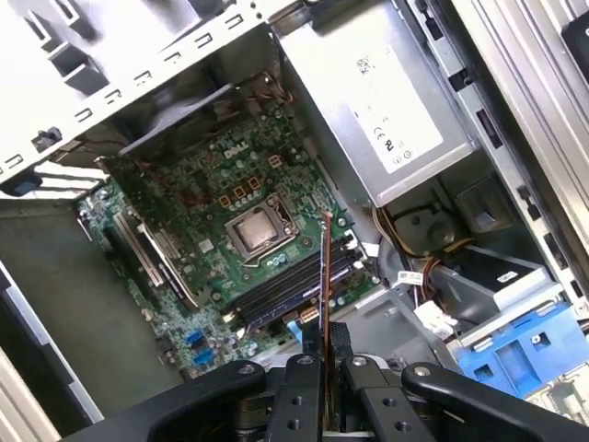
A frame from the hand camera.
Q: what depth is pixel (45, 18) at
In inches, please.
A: The depth is 14.9 inches.
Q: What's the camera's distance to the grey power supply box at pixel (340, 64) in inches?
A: I'd estimate 9.3 inches.
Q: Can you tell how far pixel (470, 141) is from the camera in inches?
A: The camera is 9.5 inches from pixel (470, 141).
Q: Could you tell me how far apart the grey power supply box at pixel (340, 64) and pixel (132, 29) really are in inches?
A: Just about 10.6 inches.
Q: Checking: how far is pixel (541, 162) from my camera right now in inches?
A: About 8.8 inches.
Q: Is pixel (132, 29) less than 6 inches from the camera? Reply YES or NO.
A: NO.
